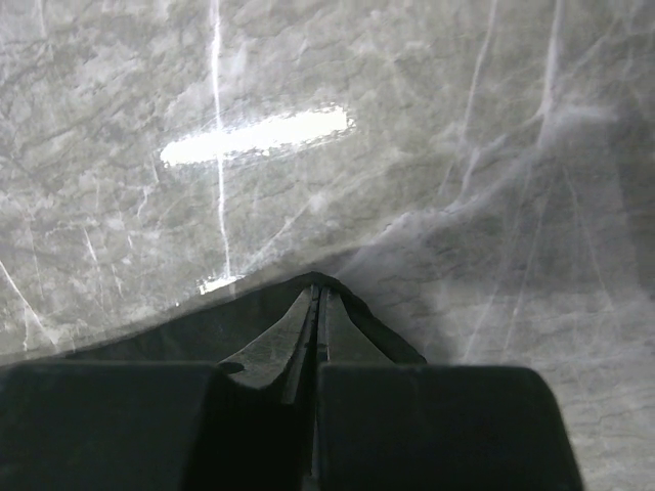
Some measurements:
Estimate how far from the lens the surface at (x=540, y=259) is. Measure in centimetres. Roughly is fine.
15 cm
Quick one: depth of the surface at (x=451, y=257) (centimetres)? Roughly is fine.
15 cm
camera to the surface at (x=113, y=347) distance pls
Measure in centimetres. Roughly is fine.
22 cm
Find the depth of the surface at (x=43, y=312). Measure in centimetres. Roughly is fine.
22 cm
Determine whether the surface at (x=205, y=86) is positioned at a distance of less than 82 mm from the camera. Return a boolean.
false
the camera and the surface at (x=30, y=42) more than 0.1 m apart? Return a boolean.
true
